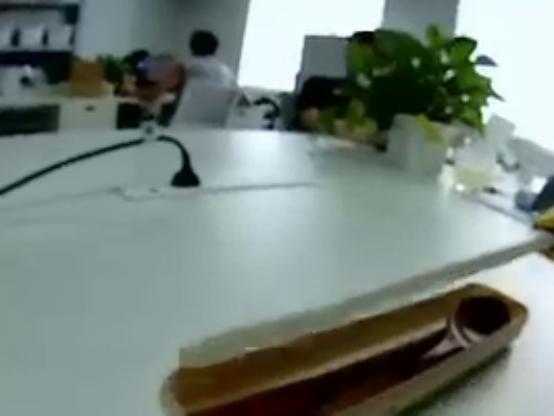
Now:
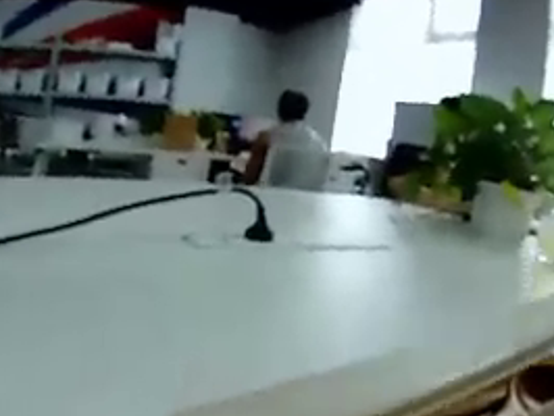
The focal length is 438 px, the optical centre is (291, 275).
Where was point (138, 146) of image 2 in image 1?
[45, 96]
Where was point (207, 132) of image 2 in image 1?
[114, 76]
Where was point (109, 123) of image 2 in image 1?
[15, 76]
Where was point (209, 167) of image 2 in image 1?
[117, 111]
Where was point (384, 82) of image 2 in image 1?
[292, 15]
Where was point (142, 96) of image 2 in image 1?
[46, 45]
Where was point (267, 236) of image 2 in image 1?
[194, 181]
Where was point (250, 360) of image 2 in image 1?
[209, 312]
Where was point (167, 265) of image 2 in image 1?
[105, 223]
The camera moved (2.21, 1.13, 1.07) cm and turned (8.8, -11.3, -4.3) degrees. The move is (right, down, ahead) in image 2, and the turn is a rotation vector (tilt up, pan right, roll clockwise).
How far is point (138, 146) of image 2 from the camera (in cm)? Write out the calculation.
Match in image 1: (45, 96)
Lens distortion: too large to triangulate
Estimated depth ≈ 265.8 cm
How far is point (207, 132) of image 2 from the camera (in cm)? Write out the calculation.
Match in image 1: (114, 76)
Lens distortion: too large to triangulate
Estimated depth ≈ 305.9 cm
